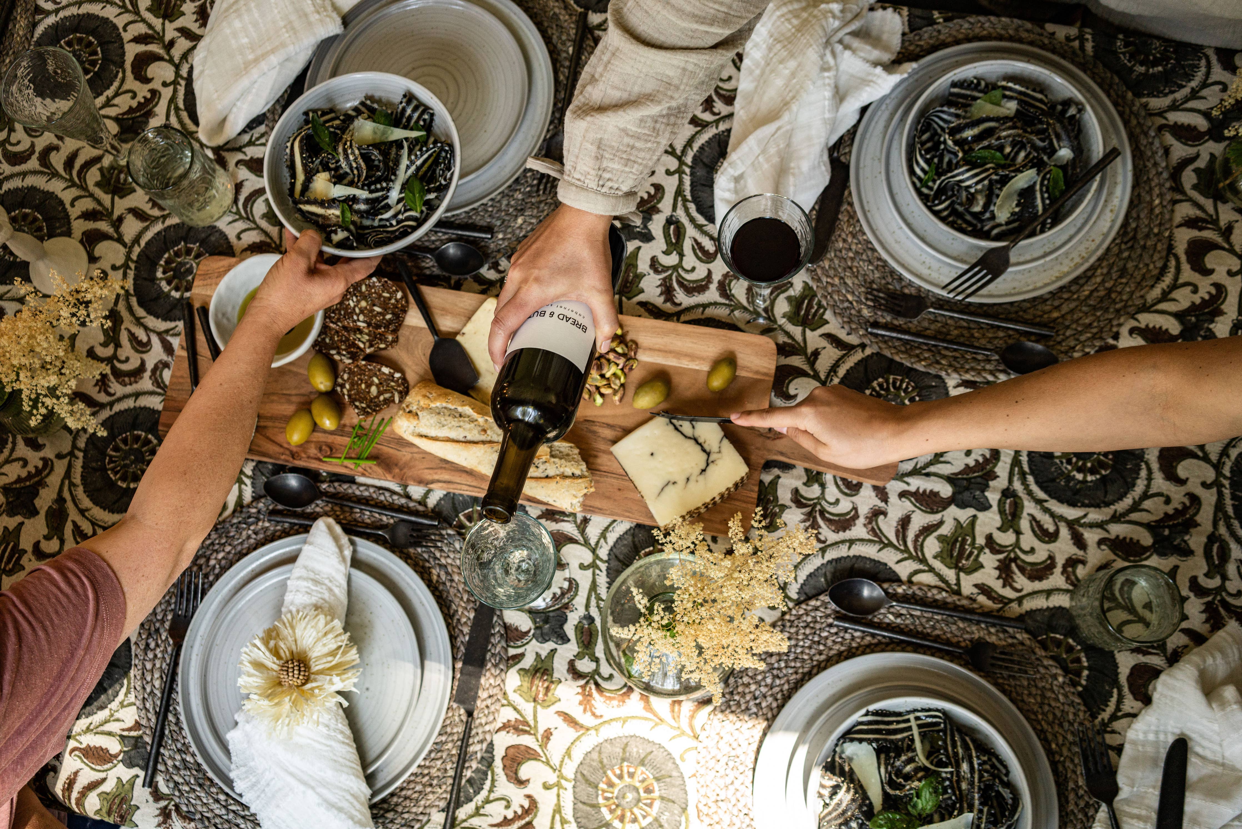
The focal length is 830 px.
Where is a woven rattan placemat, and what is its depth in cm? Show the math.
Position in the image: (1053, 308)
Edges: (867, 343), (1158, 139)
Apparent size = √((1158 − 867)² + (343 − 139)²) = 355 px
Real size ≈ 35.9 cm
Distance = focal length × real size ÷ apparent size = 830 × 35.9 ÷ 355 = 83.9 cm
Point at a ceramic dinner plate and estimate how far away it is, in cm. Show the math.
Position in the image: (954, 249)
Edges: (850, 179), (1130, 184)
Apparent size = √((1130 − 850)² + (184 − 179)²) = 280 px
Real size ≈ 27.7 cm
Distance = focal length × real size ÷ apparent size = 830 × 27.7 ÷ 280 = 82.1 cm
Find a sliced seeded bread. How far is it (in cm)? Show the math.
Position in the image: (482, 445)
Edges: (403, 403), (594, 490)
Apparent size = √((594 − 403)² + (490 − 403)²) = 210 px
Real size ≈ 21.0 cm
Distance = focal length × real size ÷ apparent size = 830 × 21.0 ÷ 210 = 83.0 cm
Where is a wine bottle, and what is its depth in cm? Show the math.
Position in the image: (538, 394)
Edges: (493, 518), (570, 300)
Apparent size = √((570 − 493)² + (518 − 300)²) = 231 px
Real size ≈ 18.6 cm
Distance = focal length × real size ÷ apparent size = 830 × 18.6 ÷ 231 = 66.8 cm
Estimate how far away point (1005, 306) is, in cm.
84.2
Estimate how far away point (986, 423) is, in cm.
71.1
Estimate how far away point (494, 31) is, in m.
0.867
